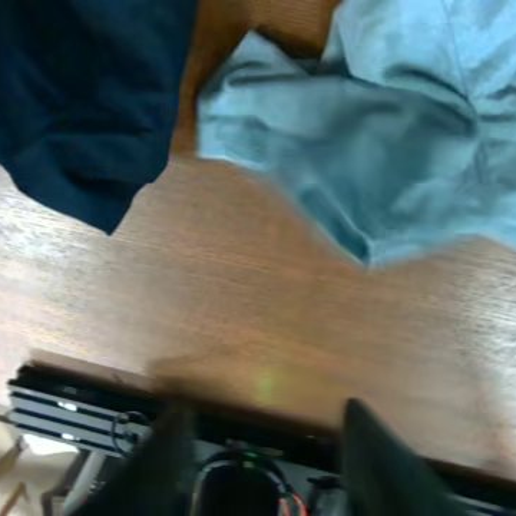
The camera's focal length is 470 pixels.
Query: In the image from the wrist camera, what shift lines the gripper up on the dark navy garment at pixel (x=36, y=78), in cm?
Result: Left by 10.5 centimeters, up by 5.4 centimeters.
Query: How far should I advance the hand so its fingertips are level with the dark navy garment at pixel (x=36, y=78), in cm?
Result: Roughly 14.8 centimeters.
